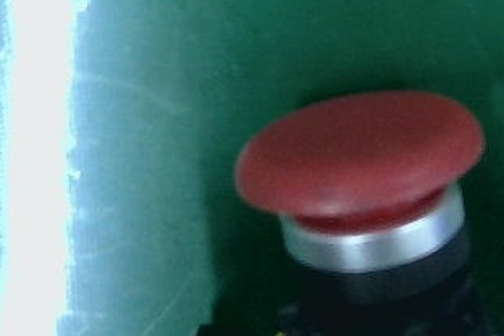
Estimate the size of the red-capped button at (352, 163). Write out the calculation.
True size ~ 4.1 cm
Endpoints: (237, 187), (481, 138)
Size in pixels = sqrt((481 - 237)**2 + (187 - 138)**2) = 249 px
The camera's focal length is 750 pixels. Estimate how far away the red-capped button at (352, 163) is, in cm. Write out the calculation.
Distance = focal length * true size / size in pixels = 750 * 4.1 / 249 = 12.3 cm
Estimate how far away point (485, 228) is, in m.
0.144
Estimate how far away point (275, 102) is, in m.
0.140
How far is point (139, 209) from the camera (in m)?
0.145
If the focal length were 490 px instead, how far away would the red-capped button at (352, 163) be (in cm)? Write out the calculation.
Distance = focal length * true size / size in pixels = 490 * 4.1 / 249 = 8.1 cm
